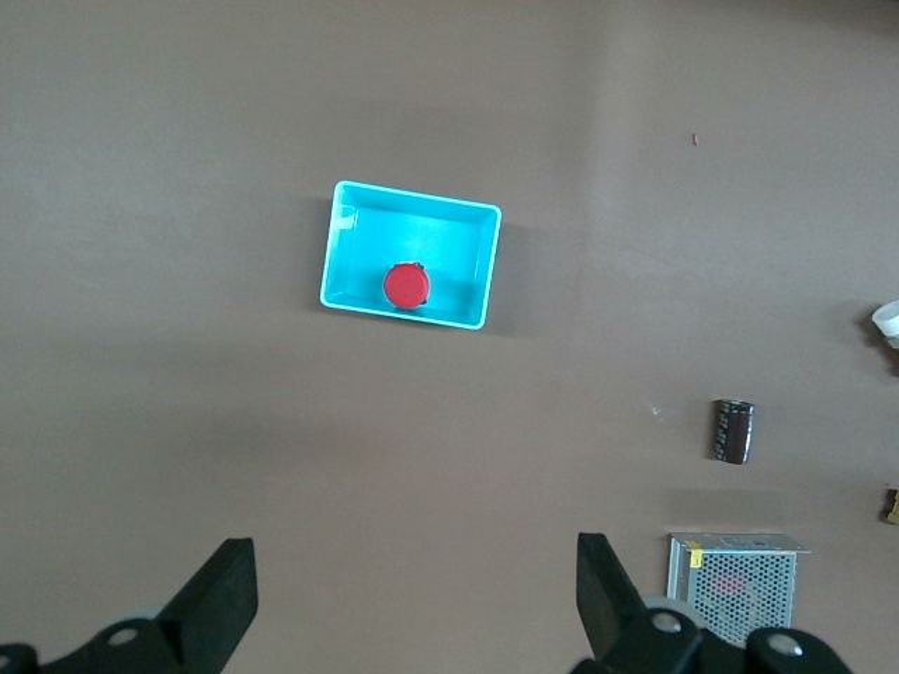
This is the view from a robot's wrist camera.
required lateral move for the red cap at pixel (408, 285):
left
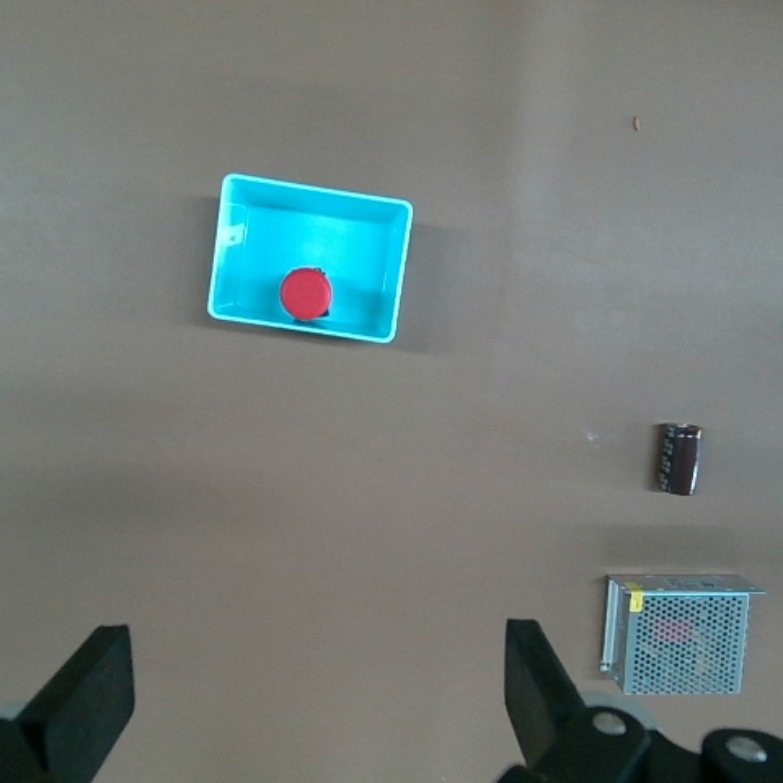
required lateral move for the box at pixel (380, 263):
right
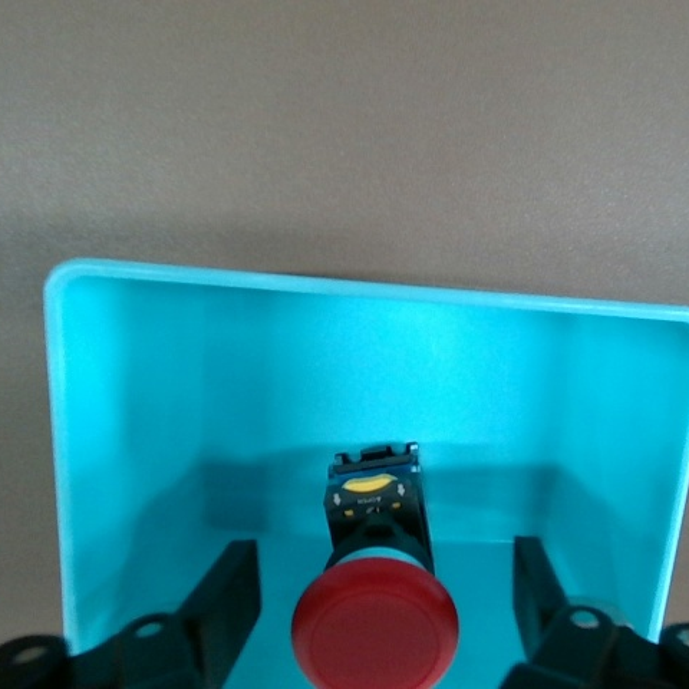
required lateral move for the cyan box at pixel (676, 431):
right
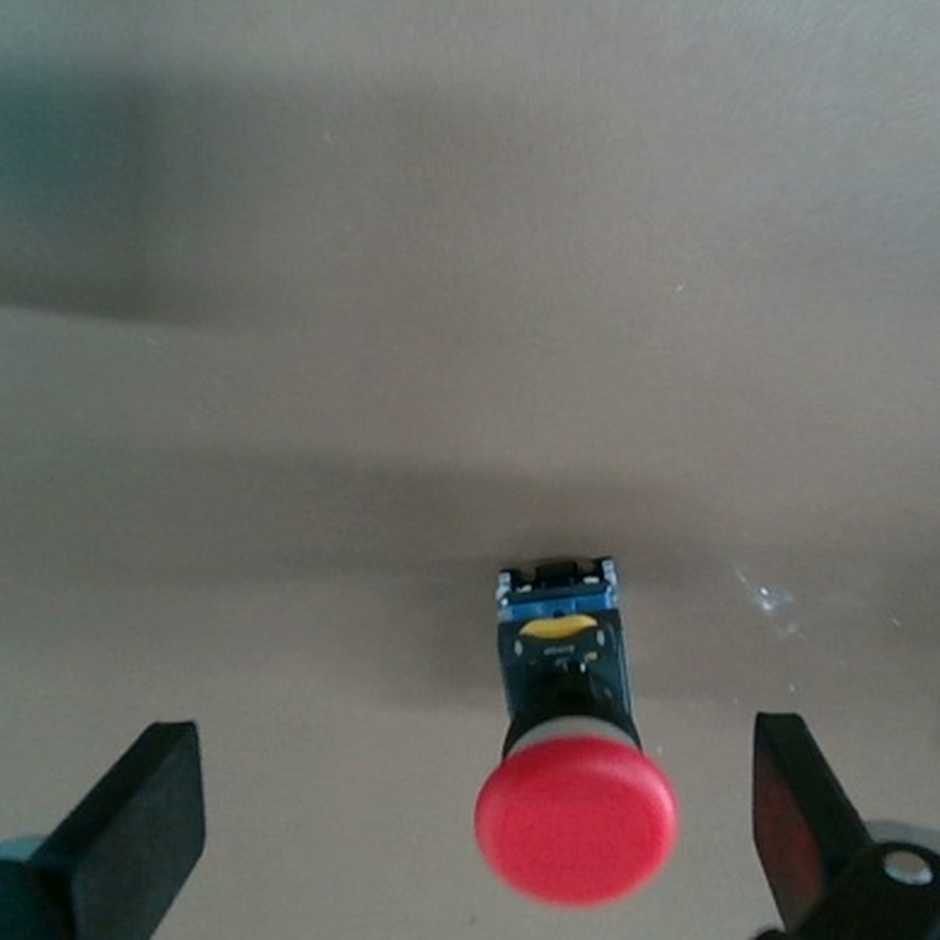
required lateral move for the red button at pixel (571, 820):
right
